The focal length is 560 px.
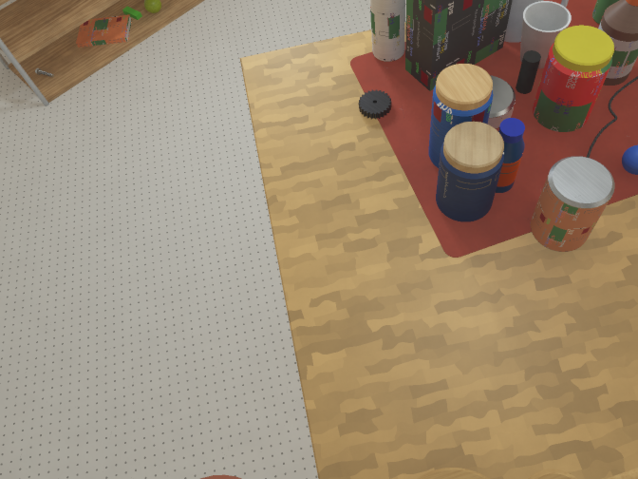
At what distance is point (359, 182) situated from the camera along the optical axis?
0.80 m

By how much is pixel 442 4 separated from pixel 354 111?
0.20 m

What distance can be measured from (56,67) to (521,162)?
195.1cm

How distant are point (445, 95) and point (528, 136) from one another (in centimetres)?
20.1

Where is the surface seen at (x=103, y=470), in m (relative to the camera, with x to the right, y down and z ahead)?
(-0.527, 0.566, 1.413)

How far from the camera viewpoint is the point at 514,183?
769 millimetres

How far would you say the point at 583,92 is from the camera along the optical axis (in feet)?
2.39

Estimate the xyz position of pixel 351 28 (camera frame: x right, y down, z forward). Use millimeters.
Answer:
(125, -794, 2115)

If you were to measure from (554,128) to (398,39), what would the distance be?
0.28m

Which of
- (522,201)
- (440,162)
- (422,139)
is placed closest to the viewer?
(440,162)

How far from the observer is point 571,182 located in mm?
631

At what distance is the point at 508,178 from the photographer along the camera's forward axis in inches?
28.93

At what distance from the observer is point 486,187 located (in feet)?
2.23

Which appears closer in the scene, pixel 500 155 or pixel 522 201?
pixel 500 155

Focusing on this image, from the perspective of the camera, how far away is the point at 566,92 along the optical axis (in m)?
0.73

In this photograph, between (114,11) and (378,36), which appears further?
(114,11)

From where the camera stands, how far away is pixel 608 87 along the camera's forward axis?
2.738 ft

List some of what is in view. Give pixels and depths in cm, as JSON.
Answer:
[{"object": "jar", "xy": [572, 78], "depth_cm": 71.1}, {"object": "cup", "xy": [542, 20], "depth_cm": 85.2}]
